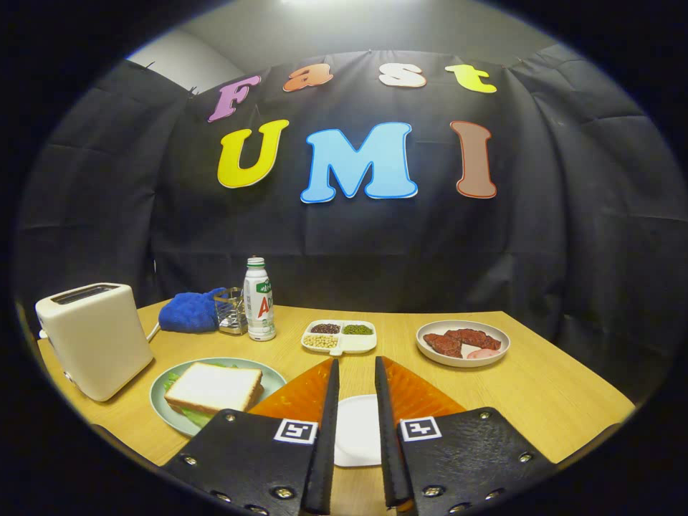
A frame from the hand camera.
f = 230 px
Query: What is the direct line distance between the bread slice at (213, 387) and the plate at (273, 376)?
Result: Around 109 mm.
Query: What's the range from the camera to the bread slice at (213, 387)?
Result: Around 213 mm.
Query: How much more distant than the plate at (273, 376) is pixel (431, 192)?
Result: Around 329 mm.
